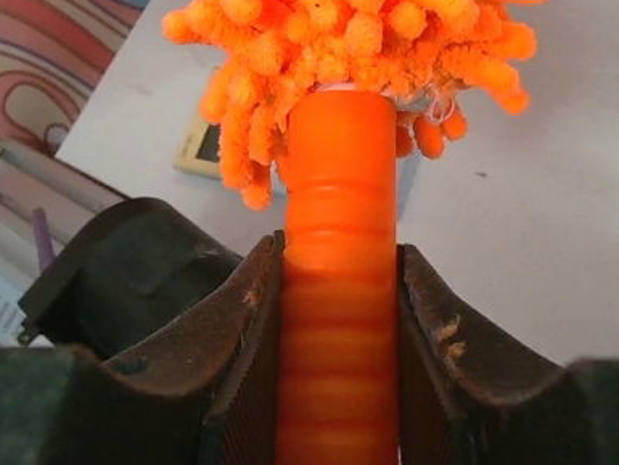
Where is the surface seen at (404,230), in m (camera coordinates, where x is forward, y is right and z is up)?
(0.356, 0.053, 0.001)

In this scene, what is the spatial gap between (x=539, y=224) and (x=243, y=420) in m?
0.277

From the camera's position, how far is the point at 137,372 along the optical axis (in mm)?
75

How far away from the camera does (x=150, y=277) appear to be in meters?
0.242

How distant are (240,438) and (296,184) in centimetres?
6.2

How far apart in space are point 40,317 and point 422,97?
181mm

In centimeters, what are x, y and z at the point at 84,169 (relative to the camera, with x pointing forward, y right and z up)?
(48.0, -16.6, 4.7)

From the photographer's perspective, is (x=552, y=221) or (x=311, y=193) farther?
(x=552, y=221)

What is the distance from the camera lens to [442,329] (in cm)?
9.3

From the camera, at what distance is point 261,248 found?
138 millimetres

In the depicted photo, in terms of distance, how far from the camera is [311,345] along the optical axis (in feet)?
0.387

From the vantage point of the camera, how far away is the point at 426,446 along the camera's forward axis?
0.260 feet

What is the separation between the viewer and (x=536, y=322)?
31.1 cm

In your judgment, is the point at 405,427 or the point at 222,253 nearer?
the point at 405,427

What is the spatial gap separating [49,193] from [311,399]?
0.423 m

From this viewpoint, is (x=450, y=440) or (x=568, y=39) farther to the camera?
(x=568, y=39)

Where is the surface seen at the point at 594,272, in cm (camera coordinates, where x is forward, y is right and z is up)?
(30.6, 14.0, -2.0)

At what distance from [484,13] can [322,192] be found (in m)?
0.050

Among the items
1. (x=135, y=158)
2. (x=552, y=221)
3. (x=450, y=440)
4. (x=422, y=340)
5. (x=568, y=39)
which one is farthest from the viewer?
(x=135, y=158)

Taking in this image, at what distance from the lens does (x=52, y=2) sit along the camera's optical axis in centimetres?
51.5

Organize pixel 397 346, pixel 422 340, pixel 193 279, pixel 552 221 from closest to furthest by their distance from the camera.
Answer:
pixel 422 340 → pixel 397 346 → pixel 193 279 → pixel 552 221

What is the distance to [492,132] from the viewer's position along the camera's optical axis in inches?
13.77

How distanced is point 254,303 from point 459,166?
0.269m
